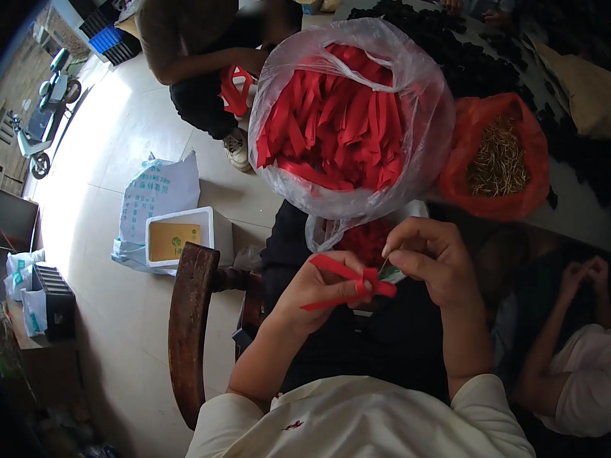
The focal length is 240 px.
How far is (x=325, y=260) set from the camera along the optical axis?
9.46 inches

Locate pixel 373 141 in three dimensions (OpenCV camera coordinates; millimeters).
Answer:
(89, -118, 292)

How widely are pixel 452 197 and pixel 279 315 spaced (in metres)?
0.271

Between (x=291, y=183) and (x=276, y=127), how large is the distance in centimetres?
8.5

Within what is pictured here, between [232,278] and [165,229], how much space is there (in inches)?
19.39

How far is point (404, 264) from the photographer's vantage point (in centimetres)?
18.7

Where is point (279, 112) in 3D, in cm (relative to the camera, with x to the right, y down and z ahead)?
(-4.2, -17.2, 31.9)

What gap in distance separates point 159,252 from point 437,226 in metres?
0.885

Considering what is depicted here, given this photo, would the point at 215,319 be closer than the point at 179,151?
Yes

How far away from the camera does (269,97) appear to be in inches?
13.87

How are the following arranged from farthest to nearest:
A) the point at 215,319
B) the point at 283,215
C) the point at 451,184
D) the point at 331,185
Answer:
the point at 215,319 > the point at 283,215 > the point at 331,185 > the point at 451,184

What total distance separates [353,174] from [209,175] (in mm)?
900

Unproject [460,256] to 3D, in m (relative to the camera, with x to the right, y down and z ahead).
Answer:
(0.135, 0.025, 0.173)

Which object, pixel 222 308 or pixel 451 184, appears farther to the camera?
pixel 222 308

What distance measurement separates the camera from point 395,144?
0.280m

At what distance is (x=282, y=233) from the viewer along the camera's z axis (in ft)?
1.843

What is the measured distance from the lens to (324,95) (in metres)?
0.314

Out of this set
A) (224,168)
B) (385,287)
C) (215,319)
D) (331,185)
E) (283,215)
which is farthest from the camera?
(224,168)

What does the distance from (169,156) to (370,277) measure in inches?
50.30

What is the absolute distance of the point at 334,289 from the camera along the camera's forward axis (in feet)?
0.713

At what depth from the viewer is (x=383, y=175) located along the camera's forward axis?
28.5cm

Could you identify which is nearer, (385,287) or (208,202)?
(385,287)

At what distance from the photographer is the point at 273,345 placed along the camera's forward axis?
0.827 ft
